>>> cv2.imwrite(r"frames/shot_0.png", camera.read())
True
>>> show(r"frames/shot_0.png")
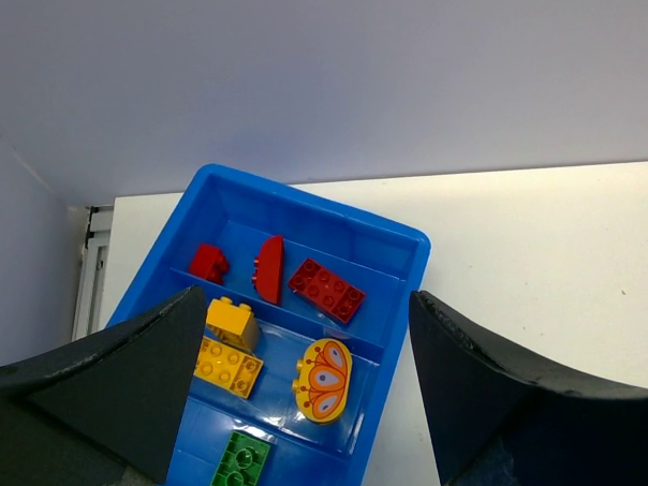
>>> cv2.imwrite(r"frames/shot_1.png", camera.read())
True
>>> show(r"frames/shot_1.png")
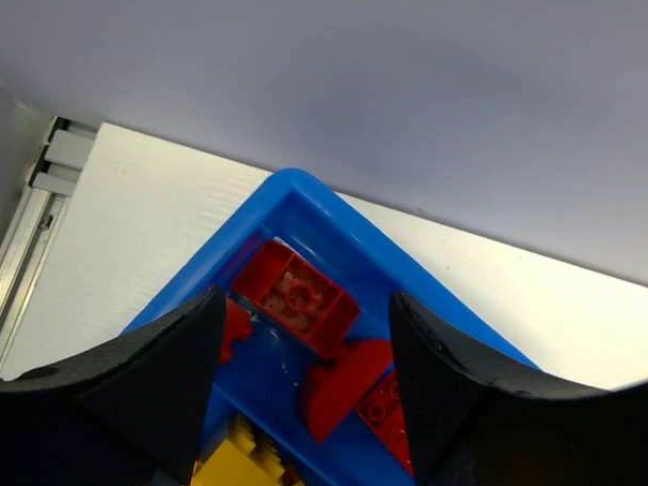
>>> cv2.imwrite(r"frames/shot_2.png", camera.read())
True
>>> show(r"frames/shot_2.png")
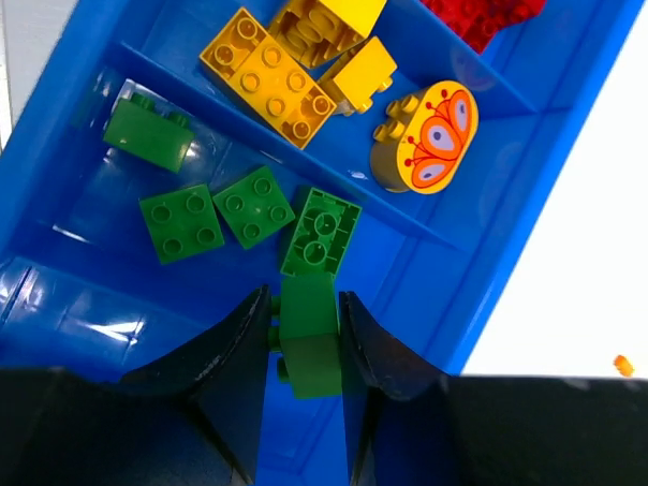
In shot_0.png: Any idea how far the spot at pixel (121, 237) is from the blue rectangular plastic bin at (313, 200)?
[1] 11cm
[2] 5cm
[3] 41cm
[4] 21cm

[4] 21cm

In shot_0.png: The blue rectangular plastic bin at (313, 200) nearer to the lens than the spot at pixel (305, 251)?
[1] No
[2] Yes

[2] Yes

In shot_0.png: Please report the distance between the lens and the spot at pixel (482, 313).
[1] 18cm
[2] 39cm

[2] 39cm

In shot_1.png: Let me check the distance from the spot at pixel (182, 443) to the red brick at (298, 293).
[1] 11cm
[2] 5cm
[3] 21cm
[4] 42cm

[1] 11cm

